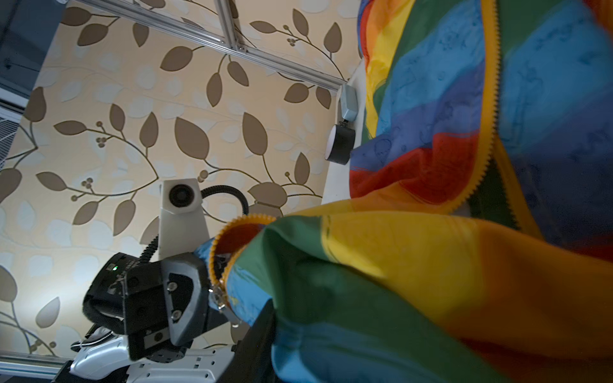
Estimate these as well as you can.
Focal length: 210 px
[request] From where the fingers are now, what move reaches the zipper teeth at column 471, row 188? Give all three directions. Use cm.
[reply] Right by 10.7cm, up by 2.2cm and forward by 6.5cm
